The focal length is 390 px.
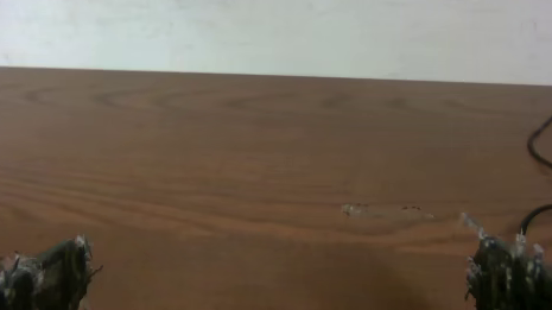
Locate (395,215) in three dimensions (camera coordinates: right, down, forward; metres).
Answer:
(0.108, 0.054, 0.350)

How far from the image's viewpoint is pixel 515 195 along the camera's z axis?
1.219 ft

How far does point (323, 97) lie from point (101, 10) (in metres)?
0.37

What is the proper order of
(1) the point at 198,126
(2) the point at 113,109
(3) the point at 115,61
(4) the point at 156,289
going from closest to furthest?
(4) the point at 156,289, (1) the point at 198,126, (2) the point at 113,109, (3) the point at 115,61

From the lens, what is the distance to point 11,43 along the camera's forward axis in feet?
2.10

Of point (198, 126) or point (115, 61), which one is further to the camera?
point (115, 61)

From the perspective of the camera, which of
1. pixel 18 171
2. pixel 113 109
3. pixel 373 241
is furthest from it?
pixel 113 109

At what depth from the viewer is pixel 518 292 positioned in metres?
0.08

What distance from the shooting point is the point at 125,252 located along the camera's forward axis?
31.7 cm

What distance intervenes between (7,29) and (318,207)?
614 millimetres

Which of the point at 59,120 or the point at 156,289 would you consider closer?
the point at 156,289

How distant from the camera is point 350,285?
0.950 ft

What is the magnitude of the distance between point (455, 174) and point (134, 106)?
415 mm

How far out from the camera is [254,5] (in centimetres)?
56.3

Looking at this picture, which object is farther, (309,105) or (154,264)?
(309,105)

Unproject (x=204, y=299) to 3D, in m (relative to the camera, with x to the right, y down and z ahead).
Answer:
(-0.051, 0.104, 0.281)

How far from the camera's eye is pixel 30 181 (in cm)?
39.6

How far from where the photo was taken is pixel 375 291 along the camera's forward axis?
0.937 feet

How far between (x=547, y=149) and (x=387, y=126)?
17.6 centimetres

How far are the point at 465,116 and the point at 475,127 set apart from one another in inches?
1.10

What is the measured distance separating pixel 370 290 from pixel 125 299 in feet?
0.59

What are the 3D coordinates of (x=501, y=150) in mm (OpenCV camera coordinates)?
(254, -6, 436)

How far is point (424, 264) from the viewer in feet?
1.00
